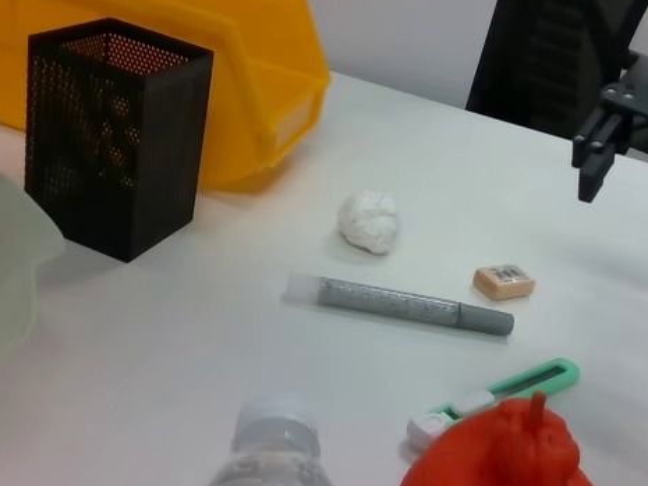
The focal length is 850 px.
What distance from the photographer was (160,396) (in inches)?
15.01

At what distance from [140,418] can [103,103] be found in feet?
0.54

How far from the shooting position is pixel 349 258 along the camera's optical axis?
1.728ft

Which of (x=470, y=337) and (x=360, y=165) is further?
(x=360, y=165)

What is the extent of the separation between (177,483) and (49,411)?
0.07 metres

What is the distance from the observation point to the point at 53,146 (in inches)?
17.98

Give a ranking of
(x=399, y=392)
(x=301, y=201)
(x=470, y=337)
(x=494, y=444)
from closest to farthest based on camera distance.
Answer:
1. (x=494, y=444)
2. (x=399, y=392)
3. (x=470, y=337)
4. (x=301, y=201)

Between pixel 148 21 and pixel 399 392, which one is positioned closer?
pixel 399 392

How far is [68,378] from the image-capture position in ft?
1.25

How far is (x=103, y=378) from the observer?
0.39 metres

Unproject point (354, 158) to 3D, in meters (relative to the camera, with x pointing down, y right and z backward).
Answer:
(-0.068, 0.024, -0.675)

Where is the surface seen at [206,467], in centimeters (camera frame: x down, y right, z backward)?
(9.1, -4.8, -34.9)

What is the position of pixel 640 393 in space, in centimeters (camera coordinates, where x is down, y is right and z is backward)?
(8.1, 17.1, -45.8)

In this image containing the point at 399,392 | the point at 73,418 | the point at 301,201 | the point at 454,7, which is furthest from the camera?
the point at 454,7

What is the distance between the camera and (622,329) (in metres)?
0.52

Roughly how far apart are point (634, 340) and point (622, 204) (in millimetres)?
221

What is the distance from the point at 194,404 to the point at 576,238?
0.35m

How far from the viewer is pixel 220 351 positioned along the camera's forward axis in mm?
418

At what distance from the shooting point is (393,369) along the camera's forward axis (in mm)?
432

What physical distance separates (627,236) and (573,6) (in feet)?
3.72

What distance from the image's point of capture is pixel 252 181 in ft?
1.96

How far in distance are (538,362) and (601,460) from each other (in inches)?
2.91
